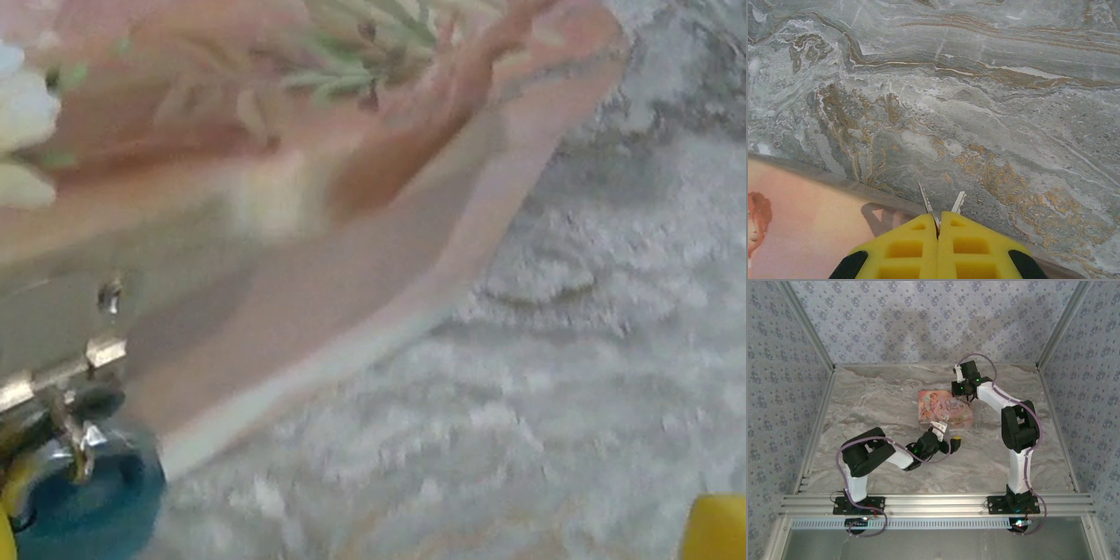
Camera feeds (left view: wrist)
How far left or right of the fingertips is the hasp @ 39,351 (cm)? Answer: 3.5 centimetres left
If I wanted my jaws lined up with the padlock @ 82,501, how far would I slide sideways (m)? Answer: 0.034 metres left
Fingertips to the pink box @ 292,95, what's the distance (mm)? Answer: 58 millimetres
